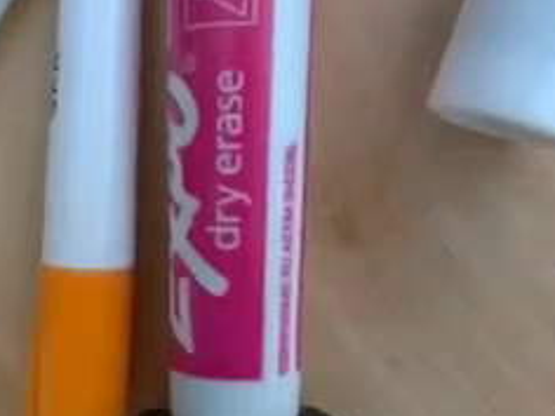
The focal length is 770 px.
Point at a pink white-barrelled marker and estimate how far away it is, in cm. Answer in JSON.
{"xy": [233, 137], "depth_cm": 8.6}
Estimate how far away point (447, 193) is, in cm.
10.0
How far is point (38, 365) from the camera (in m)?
0.105
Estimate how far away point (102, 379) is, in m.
0.103
